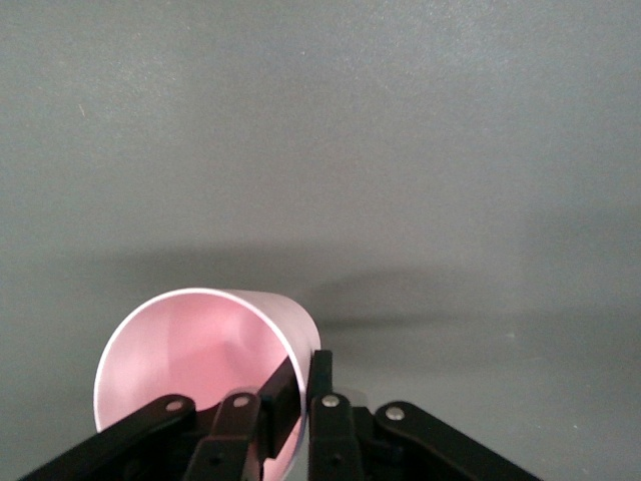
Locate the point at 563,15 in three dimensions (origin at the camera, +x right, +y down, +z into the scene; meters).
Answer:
(0.134, -0.126, 0.214)

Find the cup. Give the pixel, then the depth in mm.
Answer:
[191,351], 197 mm

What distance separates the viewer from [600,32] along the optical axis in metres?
0.21

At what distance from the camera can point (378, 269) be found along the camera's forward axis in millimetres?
246

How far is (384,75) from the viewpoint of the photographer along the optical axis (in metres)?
0.22

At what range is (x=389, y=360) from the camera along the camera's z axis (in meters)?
0.26

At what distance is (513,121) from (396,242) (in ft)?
0.32

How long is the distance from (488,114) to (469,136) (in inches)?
0.64

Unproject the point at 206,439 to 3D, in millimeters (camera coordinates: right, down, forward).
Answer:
(-28, 48, 93)

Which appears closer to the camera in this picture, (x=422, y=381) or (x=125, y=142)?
(x=125, y=142)

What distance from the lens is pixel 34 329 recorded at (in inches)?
10.25

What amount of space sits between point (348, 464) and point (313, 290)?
167 mm

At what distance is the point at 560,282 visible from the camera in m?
0.25

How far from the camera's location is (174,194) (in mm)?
239

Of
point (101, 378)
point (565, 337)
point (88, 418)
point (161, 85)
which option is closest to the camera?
point (101, 378)

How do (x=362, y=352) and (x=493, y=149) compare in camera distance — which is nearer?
(x=493, y=149)

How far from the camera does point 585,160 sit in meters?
0.23
